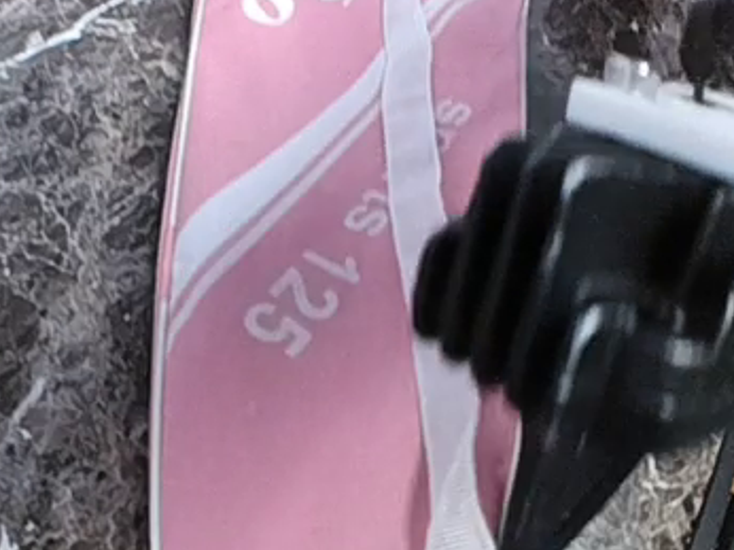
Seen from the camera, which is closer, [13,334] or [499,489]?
[499,489]

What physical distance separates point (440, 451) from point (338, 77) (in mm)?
165

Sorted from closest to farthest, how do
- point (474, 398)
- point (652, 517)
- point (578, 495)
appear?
1. point (578, 495)
2. point (474, 398)
3. point (652, 517)

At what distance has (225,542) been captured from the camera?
16.8cm

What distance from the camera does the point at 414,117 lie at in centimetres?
27.3

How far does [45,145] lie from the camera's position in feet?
0.86

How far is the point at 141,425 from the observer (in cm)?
20.7

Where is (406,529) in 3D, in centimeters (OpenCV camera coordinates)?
(1.0, 6.3, 17.4)

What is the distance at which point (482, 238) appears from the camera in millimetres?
70

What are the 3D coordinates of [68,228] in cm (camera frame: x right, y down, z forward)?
(-10.4, -1.8, 24.1)

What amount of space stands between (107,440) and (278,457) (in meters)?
0.06

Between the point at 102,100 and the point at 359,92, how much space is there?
10.5 cm

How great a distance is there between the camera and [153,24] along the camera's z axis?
31.8cm

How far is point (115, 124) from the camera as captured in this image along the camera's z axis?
0.28 m

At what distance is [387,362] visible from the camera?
204 millimetres

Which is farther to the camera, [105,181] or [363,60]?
[363,60]

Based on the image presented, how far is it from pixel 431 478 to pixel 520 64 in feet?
0.62

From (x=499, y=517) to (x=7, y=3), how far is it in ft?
1.02

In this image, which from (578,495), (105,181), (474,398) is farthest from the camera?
(105,181)

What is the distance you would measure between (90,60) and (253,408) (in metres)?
0.19

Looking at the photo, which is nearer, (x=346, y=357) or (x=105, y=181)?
(x=346, y=357)

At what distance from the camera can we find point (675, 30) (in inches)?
18.06

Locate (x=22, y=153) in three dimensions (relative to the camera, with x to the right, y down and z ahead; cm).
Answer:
(-13.1, -4.9, 25.6)
